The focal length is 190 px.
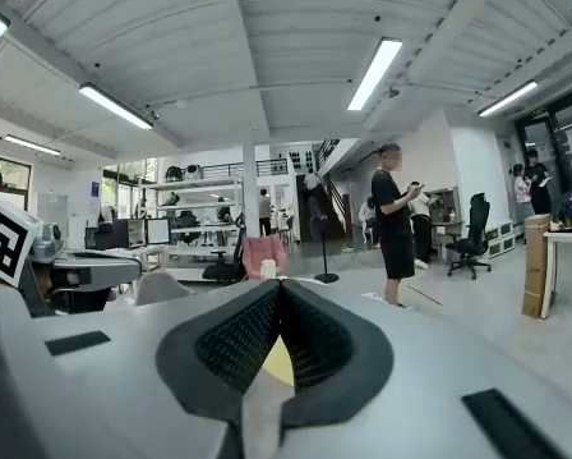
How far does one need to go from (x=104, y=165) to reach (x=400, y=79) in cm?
694.9

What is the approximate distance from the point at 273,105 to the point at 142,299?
2958 millimetres

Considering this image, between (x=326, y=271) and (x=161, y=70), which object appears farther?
(x=326, y=271)

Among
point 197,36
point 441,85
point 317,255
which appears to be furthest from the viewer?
point 317,255

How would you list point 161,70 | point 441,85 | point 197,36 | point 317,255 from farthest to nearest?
point 317,255
point 441,85
point 161,70
point 197,36

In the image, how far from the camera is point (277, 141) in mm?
3579

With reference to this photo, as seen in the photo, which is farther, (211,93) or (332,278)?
(332,278)

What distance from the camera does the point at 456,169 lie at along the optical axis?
2614 mm

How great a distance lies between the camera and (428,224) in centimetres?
318.0

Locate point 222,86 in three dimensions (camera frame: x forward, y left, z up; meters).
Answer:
(2.001, 0.837, 1.826)

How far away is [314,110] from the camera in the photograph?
2.879m

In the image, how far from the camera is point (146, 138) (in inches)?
125.41

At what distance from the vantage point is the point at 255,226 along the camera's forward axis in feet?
11.618

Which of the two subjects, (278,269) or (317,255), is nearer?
(278,269)

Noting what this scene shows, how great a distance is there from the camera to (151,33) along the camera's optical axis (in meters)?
0.967

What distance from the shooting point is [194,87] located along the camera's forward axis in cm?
193.5

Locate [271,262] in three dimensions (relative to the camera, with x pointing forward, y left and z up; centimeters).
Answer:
(145.8, 10.8, -24.8)

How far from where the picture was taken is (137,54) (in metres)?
1.154

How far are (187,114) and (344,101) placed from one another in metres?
2.618

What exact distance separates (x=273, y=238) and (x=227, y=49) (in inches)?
103.98

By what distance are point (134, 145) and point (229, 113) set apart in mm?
2597

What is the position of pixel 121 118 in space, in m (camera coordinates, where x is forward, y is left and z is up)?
(2.274, 2.775, 1.707)

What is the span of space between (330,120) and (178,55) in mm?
2846
